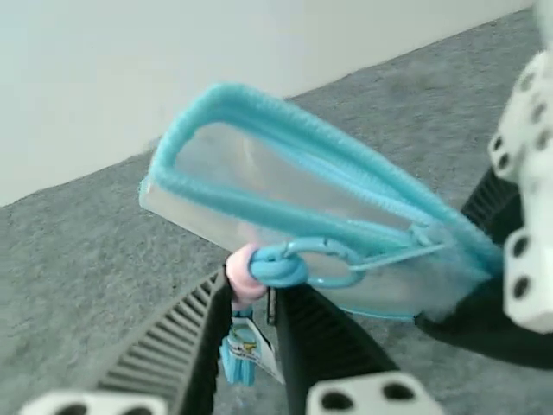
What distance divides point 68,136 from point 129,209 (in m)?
0.10

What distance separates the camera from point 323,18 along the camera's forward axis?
15.85 inches

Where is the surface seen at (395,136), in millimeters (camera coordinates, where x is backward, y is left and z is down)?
(-328, -101, -62)

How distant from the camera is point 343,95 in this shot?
0.39 m

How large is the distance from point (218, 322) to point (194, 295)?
1.0 centimetres

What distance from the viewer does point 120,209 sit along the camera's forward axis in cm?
34.4

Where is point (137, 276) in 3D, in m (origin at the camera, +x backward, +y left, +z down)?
(-0.284, 0.100, 0.049)

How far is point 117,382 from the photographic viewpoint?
0.259 feet

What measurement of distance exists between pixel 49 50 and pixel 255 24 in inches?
7.28

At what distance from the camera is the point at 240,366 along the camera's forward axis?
0.465 ft

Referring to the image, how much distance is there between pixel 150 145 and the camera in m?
0.41

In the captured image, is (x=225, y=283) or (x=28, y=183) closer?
(x=225, y=283)

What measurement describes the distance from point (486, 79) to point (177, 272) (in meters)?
0.32

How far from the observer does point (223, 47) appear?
38.3 centimetres

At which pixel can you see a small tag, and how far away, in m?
[246,350], 0.140 m

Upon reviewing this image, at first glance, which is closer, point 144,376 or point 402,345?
point 144,376

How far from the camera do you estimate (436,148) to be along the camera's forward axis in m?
0.31

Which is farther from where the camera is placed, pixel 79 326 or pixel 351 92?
pixel 351 92
